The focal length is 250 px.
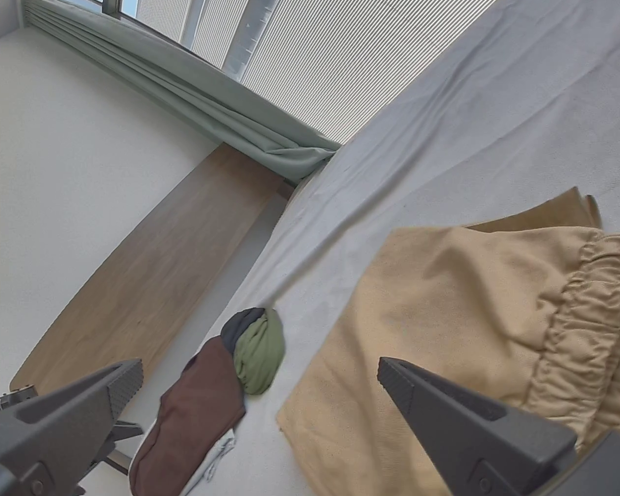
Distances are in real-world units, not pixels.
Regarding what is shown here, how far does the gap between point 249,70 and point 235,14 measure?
262 millimetres

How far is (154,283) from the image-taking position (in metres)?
0.825

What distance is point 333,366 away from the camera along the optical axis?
0.638 feet

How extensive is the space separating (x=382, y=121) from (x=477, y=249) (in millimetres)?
746

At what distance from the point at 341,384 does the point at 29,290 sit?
108.7 cm

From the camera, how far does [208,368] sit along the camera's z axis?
441 millimetres

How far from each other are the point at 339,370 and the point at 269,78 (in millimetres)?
1187

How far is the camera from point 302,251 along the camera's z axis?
1.999 feet

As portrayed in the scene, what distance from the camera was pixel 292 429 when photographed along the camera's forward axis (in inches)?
7.15

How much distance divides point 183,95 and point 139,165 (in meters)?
0.413

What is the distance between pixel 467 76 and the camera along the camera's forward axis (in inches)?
16.26

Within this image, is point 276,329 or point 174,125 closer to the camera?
point 276,329

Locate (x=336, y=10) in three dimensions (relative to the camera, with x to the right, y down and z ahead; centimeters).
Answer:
(14.3, -86.6, 72.5)

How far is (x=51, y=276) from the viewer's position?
0.627 metres

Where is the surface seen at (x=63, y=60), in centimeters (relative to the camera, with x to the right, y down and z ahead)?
(-149.8, -120.3, 86.7)

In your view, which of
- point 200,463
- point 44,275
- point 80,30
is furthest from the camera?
point 80,30

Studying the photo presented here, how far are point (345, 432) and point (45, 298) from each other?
1.051 m

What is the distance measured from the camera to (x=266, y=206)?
123.0 centimetres

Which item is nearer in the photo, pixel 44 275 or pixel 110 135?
pixel 44 275

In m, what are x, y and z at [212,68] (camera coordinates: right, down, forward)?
(-0.404, -0.804, 0.922)

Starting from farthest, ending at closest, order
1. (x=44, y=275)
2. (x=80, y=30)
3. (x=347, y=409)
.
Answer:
(x=80, y=30)
(x=44, y=275)
(x=347, y=409)

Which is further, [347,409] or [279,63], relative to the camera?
[279,63]

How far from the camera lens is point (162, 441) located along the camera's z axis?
1.158 ft
